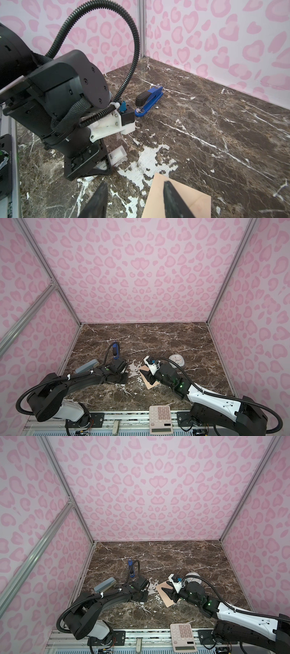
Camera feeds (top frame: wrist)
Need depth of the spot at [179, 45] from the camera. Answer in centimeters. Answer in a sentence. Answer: The depth of the spot at [179, 45] is 63.7 cm.
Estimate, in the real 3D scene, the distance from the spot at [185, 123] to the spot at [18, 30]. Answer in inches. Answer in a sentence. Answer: A string stretched from the spot at [185, 123] to the spot at [18, 30] would measure 26.3 in.
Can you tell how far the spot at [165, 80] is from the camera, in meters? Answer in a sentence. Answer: From where the picture was taken, the spot at [165, 80] is about 0.567 m away.
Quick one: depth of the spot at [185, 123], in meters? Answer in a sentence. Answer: The range from the camera to the spot at [185, 123] is 0.384 m.
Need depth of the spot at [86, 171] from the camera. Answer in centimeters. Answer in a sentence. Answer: The camera is separated from the spot at [86, 171] by 18.6 cm.
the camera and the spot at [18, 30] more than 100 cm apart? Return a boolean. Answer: false
